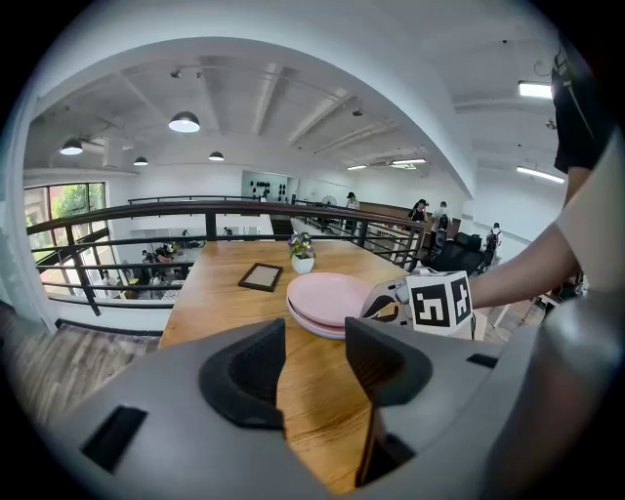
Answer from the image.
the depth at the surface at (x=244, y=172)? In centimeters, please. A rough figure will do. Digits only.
466

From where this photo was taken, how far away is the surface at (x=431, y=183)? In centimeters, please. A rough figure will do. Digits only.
376

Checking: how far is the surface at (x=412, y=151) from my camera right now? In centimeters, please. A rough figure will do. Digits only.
340

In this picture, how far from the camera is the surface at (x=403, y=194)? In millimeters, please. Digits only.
4563

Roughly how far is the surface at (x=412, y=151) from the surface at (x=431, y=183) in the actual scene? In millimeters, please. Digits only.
1194

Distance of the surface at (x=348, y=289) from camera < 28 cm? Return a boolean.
false

